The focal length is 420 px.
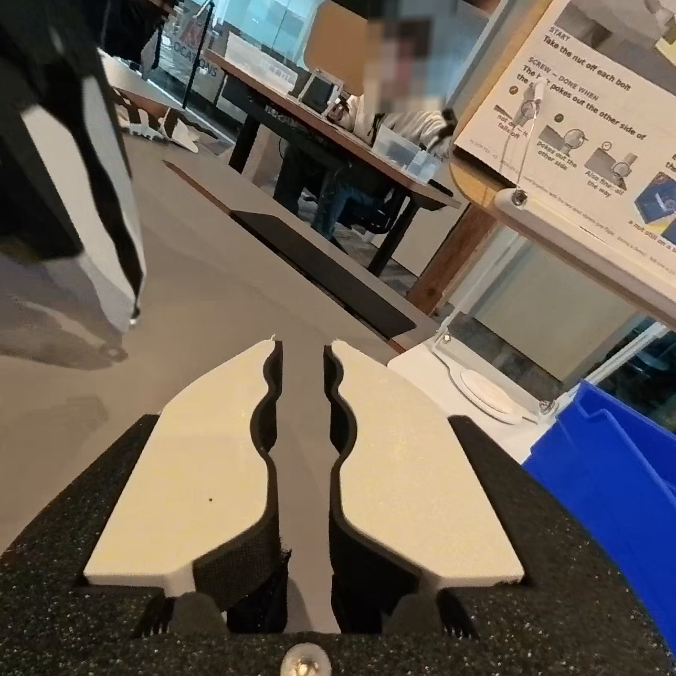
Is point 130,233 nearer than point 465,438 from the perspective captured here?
No

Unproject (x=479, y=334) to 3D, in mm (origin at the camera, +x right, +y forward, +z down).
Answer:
(1133, 3533, -2)

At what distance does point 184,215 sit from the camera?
0.437m

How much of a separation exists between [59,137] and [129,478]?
0.398 feet

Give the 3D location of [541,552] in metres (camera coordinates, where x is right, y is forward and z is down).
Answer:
(0.031, 0.065, 0.033)

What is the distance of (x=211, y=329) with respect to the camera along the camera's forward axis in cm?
29.1

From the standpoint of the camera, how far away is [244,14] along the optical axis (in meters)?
4.598

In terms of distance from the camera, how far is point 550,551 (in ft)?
0.213

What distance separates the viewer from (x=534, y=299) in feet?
11.882

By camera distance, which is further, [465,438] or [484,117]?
[484,117]

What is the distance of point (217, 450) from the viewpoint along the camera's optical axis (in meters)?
0.081

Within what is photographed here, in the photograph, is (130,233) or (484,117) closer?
(130,233)

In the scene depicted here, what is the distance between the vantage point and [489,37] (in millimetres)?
3522

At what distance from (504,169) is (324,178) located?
79.32 inches

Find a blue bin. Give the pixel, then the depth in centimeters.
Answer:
(675, 558), 14.7 centimeters

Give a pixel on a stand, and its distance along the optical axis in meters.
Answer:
(622, 263), 0.347 meters

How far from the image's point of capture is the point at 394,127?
2075 millimetres

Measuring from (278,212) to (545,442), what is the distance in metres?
0.500

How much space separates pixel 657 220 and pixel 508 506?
0.377 metres
